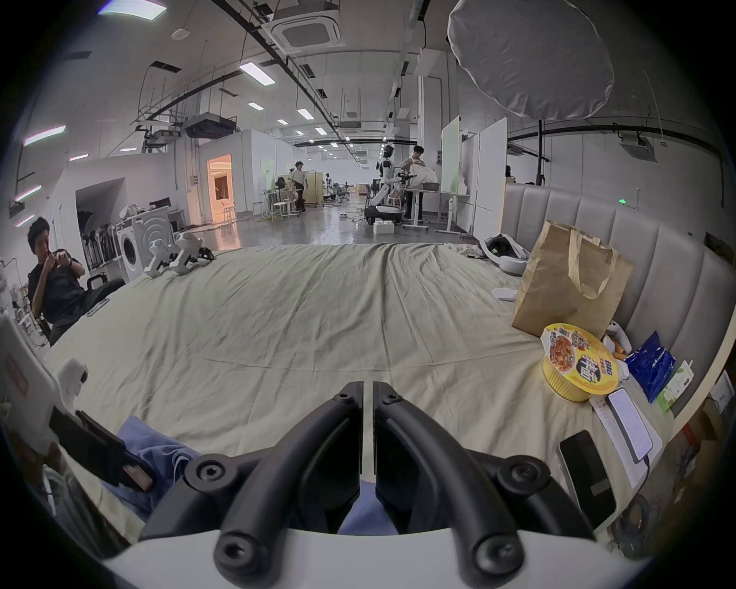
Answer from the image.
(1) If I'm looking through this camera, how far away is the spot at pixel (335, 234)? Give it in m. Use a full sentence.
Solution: The spot at pixel (335, 234) has a depth from the camera of 3.668 m.
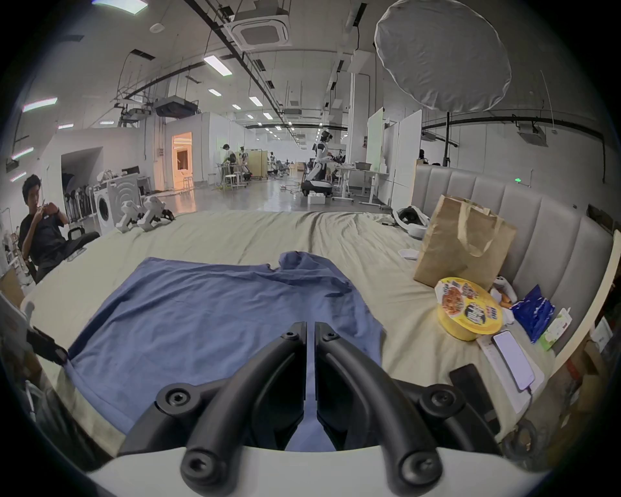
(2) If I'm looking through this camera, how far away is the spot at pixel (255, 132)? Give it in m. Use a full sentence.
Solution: The spot at pixel (255, 132) has a depth from the camera of 6.186 m.
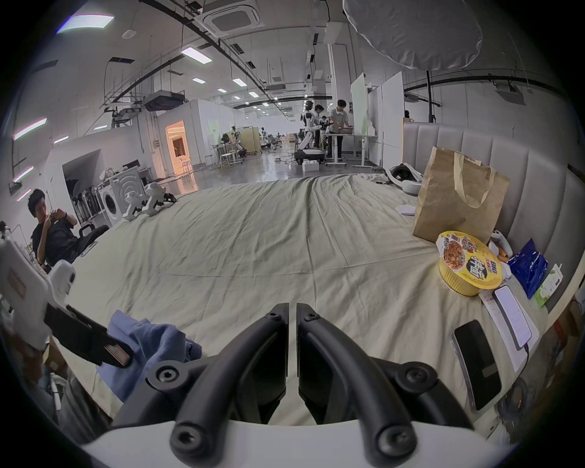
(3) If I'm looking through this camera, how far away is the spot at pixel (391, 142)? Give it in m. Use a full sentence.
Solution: The spot at pixel (391, 142) has a depth from the camera of 2.410 m.
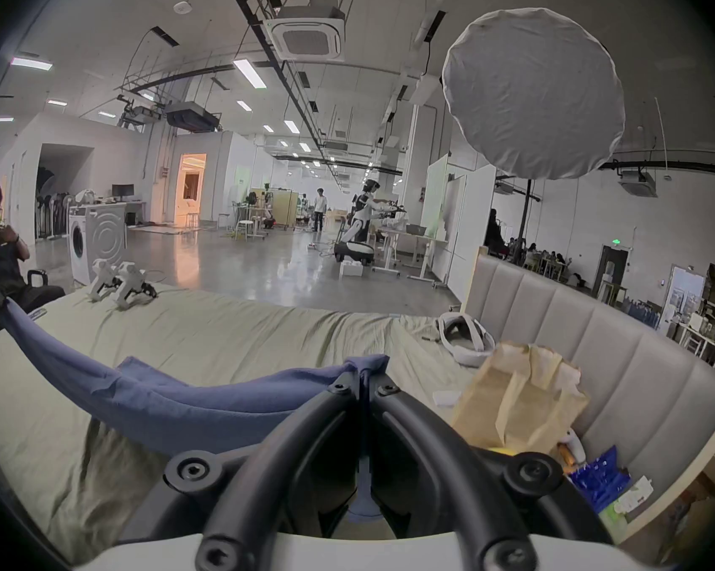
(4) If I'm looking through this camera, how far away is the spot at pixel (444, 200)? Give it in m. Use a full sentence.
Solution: The spot at pixel (444, 200) has a depth from the camera of 3.610 m.
